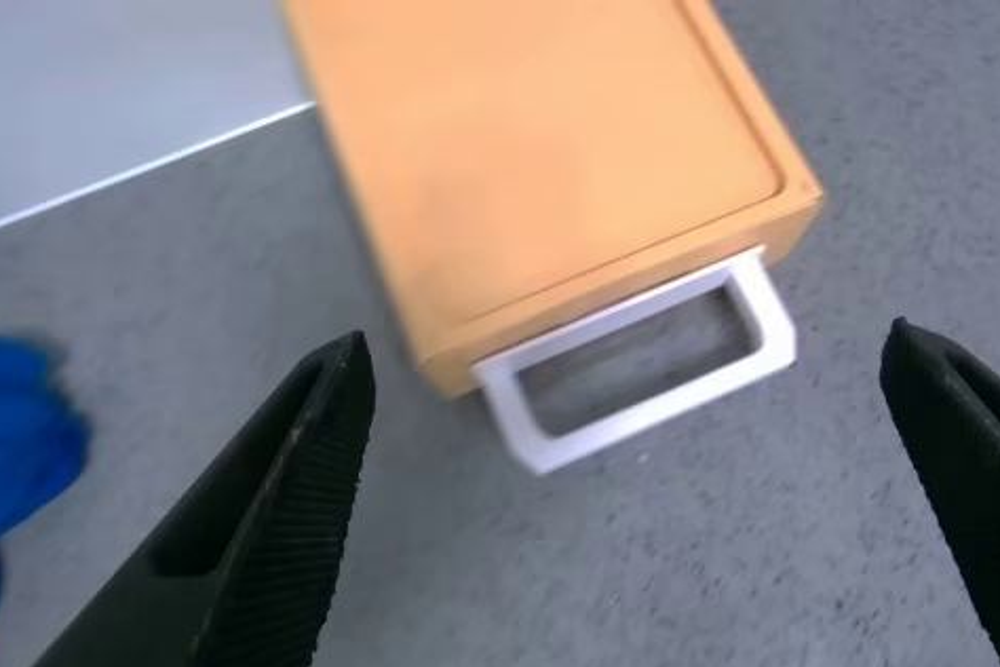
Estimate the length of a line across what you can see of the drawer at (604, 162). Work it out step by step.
Physical size ≈ 19.7 cm
Endpoints: (372, 254), (766, 98)
Apparent size = √((766 - 372)² + (254 - 98)²) = 424 px
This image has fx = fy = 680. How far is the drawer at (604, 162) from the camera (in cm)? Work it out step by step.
Distance from the camera = focal length × physical size / apparent size = 680 × 19.7 / 424 = 31.6 cm
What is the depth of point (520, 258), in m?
0.31
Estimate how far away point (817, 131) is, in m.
0.40
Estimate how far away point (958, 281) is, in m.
0.37
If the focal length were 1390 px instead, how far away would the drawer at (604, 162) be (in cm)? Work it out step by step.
Distance from the camera = focal length × physical size / apparent size = 1390 × 19.7 / 424 = 64.6 cm
